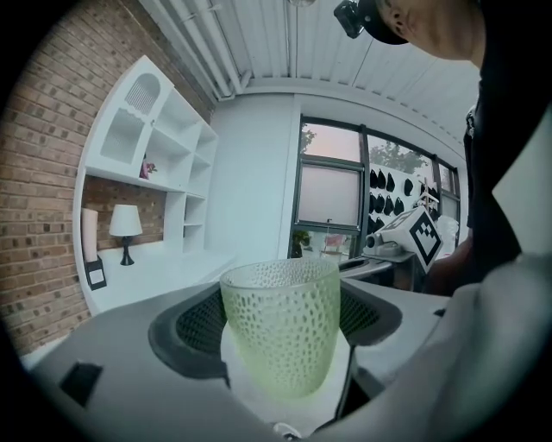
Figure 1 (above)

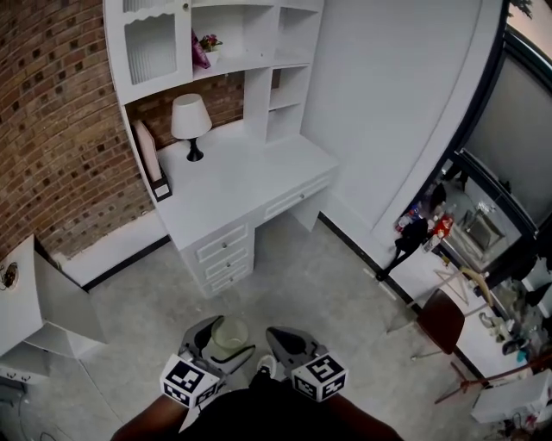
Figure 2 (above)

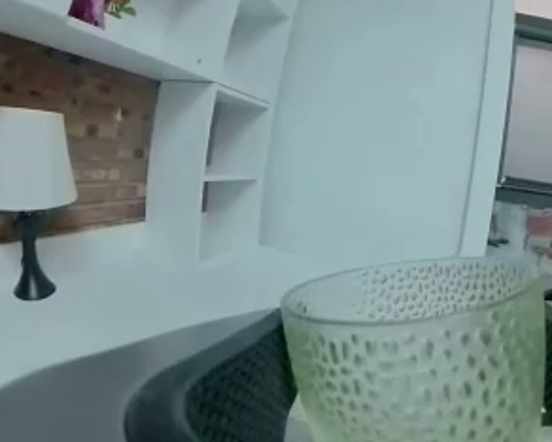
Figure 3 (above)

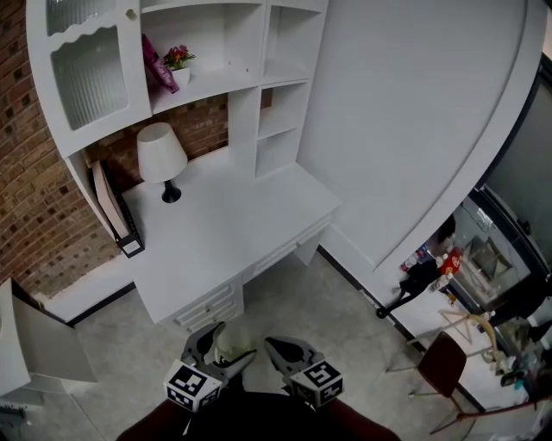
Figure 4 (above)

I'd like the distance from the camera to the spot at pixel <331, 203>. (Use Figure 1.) Roughly 1.55 m
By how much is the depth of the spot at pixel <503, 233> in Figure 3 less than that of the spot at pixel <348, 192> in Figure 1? 0.54 m
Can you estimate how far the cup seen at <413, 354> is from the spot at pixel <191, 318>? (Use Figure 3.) Roughly 0.63 m
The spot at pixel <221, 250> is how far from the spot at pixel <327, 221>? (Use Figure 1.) Roughly 1.27 m
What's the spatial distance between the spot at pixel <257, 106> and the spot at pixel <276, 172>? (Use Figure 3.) Roughly 0.28 m
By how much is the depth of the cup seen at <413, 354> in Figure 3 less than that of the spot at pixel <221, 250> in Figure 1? 1.24 m
